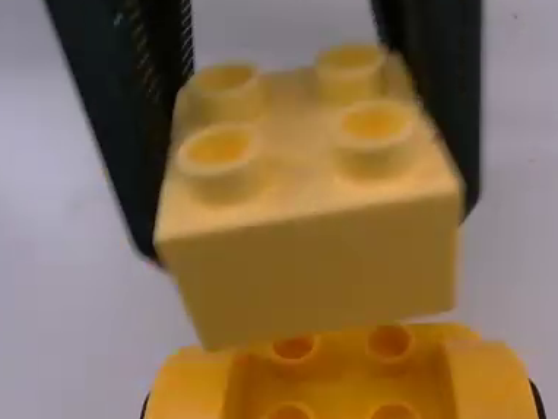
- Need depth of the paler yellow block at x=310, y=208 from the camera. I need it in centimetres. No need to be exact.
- 6 cm
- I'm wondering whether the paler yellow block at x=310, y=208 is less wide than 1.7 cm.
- nope
